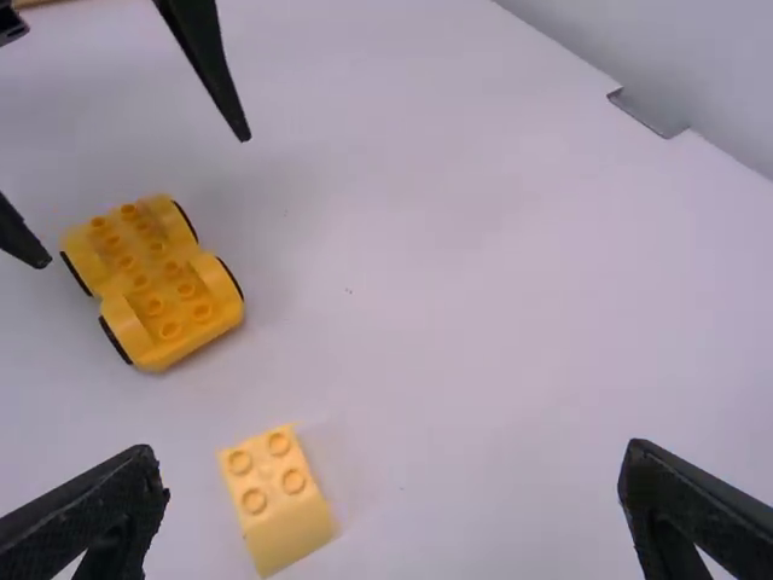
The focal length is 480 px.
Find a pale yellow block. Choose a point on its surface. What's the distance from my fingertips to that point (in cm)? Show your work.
Where the fingertips would meet: pixel (391, 469), depth ≈ 9.5 cm
Pale yellow block: pixel (285, 518), depth ≈ 17.7 cm
Forward = object depth - fingertip depth = 17.7 - 9.5 = 8.2 cm
Right of the fingertips ≈ -3.9 cm
Down from the fingertips ≈ 4.9 cm
Straight-line distance = √(forward² + right² + down²) = √(8.2² + (-3.9)² + 4.9²) = 10.3 cm
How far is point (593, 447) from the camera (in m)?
0.224
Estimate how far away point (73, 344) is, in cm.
23.1
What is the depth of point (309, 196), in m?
0.300
